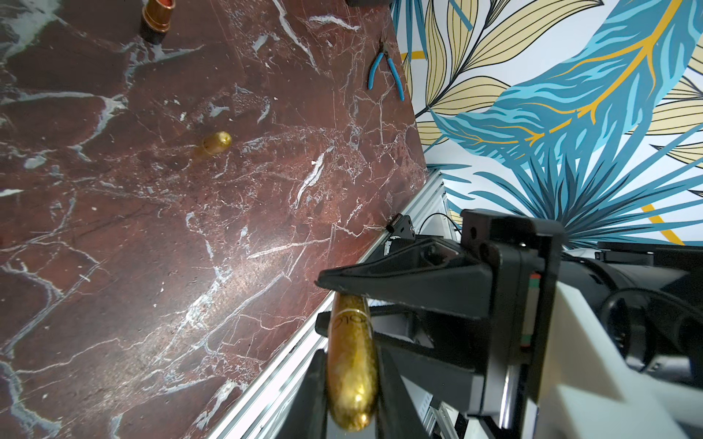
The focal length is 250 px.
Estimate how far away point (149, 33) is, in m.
0.239
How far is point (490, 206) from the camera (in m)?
0.696
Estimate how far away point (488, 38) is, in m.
0.511
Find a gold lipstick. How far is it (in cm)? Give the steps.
Pixel: (351, 361)
Edge pixels: (327, 362), (378, 362)
Span in pixels = 378 - 327 = 51 px
Physical span ≈ 1.7 cm
Depth = focal length × physical span / span in pixels = 250 × 1.7 / 51 = 8.3 cm
